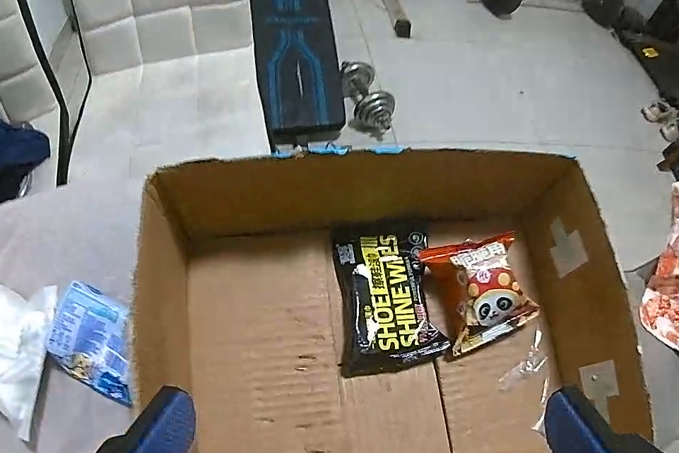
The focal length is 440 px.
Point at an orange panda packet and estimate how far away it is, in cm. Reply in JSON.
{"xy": [480, 288], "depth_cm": 32.8}
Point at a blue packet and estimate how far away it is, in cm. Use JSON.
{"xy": [87, 333], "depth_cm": 28.1}
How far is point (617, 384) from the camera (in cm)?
28.8
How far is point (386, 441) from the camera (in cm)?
31.7
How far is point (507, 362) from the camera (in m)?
0.355
